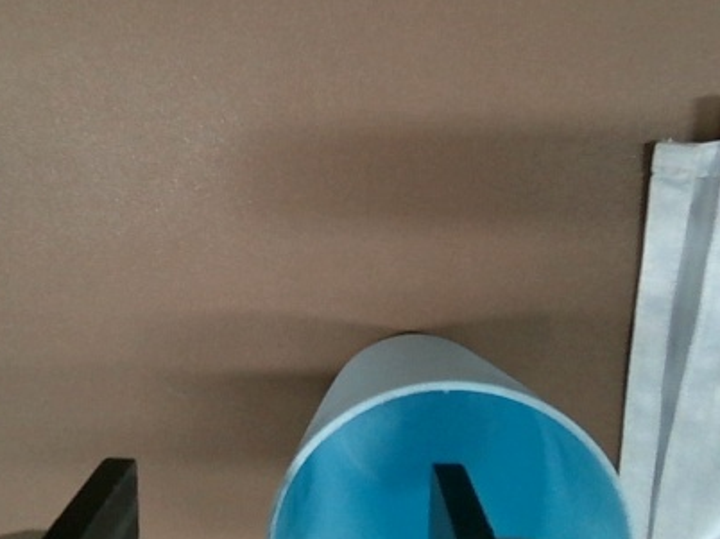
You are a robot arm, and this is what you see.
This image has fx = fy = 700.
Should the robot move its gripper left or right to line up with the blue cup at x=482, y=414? right
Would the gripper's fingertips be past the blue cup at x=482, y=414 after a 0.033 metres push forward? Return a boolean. false
